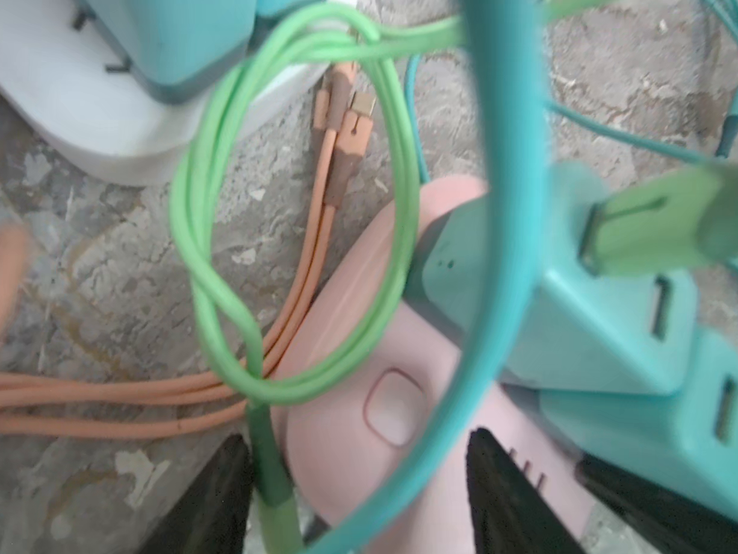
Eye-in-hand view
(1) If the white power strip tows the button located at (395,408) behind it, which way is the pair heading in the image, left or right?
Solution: left
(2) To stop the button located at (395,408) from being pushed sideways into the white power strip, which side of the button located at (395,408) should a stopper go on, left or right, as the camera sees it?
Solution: left
